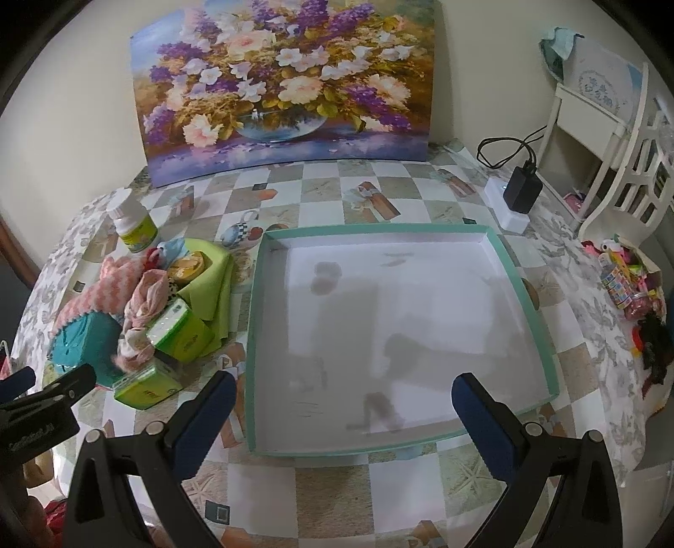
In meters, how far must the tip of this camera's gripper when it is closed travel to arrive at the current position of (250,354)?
0.120

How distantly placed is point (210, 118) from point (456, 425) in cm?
60.5

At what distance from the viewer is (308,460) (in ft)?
0.613

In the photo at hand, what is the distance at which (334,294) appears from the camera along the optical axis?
0.906ft

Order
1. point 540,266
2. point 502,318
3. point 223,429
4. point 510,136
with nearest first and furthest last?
point 223,429 → point 502,318 → point 540,266 → point 510,136

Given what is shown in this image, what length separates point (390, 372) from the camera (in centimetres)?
23.0

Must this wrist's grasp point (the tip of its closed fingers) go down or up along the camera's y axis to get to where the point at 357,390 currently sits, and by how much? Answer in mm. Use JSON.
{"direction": "down", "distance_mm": 47}

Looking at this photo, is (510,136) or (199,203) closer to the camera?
(199,203)

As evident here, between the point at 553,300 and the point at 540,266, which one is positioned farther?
the point at 540,266

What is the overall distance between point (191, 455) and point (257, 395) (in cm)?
16.0

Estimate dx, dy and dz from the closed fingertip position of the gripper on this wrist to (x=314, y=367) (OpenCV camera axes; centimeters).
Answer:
(-2.6, 2.9, 10.4)

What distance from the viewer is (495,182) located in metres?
0.378

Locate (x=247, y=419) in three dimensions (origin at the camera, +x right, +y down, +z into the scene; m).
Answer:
(-0.078, 0.100, 0.186)

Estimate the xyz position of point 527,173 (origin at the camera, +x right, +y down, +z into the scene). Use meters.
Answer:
(0.279, -0.186, 0.283)

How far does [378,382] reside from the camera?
0.226 m

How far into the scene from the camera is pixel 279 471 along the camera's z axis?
180 mm

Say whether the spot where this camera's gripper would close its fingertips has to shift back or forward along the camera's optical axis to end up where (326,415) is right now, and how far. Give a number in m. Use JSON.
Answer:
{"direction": "forward", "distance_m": 0.080}

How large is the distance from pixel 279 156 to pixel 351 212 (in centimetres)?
22.0

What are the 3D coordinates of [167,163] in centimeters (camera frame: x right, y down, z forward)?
(-37.3, -28.5, 40.7)

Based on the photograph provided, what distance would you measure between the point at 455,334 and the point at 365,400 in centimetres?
11.6

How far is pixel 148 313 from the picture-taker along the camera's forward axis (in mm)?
180

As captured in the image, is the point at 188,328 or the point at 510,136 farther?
the point at 510,136

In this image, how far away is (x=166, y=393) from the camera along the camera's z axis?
8.09 inches

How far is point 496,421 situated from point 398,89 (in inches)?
20.14

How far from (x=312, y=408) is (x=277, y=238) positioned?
0.638 ft

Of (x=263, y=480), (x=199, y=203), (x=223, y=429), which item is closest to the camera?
(x=263, y=480)

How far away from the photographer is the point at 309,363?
235 millimetres
